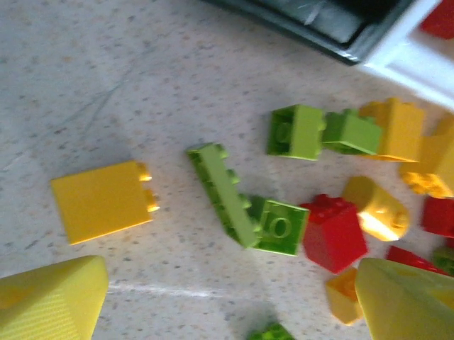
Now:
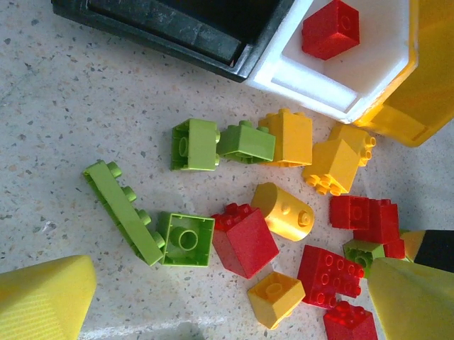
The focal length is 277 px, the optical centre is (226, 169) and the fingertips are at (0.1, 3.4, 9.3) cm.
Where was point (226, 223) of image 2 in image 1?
[318, 215]
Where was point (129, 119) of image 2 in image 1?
[231, 99]
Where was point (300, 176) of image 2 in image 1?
[395, 171]
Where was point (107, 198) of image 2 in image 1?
[215, 180]
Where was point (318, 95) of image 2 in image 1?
[436, 83]
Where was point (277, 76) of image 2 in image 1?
[393, 60]
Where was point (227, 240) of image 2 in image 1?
[317, 232]
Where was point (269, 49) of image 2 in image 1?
[392, 31]
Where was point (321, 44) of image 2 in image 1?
[444, 22]
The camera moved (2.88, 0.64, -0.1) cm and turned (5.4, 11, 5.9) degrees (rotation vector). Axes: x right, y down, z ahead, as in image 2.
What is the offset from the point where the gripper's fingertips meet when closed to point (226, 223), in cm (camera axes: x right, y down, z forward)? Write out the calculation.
In image 1: (318, 215)
Lens distortion: small
Corrected for the turn = (318, 215) rotated by (-5.4, -11, -5.9) degrees = (268, 233)
Parallax in x = 268 - 226 = 42 px
Pixels from centre = 268 - 226 = 42 px
Depth = (focal length * move right - pixels from centre * move ahead) / parallax = (277 * 2.88 - 42 * (-0.1)) / 42 = (797.76 - (-4.2)) / 42 = 801.96 / 42 = 19.1 cm
Right of the camera = (x - centre x) * depth / focal length = (226 - 226) * 19.1 / 277 = 0.0 cm
Down from the camera = (y - centre y) * depth / focal length = (223 - 169) * 19.1 / 277 = 3.7 cm
Offset = (right, down, depth) - fingertips = (0.0, 3.7, 19.1) - (0.1, 3.4, 9.3) = (-0.1, 0.3, 9.8) cm
Would closing now pinch that exact spot? no
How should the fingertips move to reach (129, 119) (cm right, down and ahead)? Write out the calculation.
In image 1: (231, 99)
Lens distortion: small
Corrected for the turn = (231, 99) rotated by (-5.4, -11, -5.9) degrees = (172, 128)
Parallax in x = 172 - 129 = 43 px
Pixels from centre = 172 - 226 = -54 px
Depth = (focal length * move right - pixels from centre * move ahead) / parallax = (277 * 2.88 - (-54) * (-0.1)) / 43 = (797.76 - 5.4) / 43 = 792.36 / 43 = 18.4 cm
Right of the camera = (x - centre x) * depth / focal length = (129 - 226) * 18.4 / 277 = -6.4 cm
Down from the camera = (y - centre y) * depth / focal length = (119 - 169) * 18.4 / 277 = -3.3 cm
Offset = (right, down, depth) - fingertips = (-6.4, -3.3, 18.4) - (0.1, 3.4, 9.3) = (-6.5, -6.7, 9.1) cm
Would closing now pinch that exact spot? no
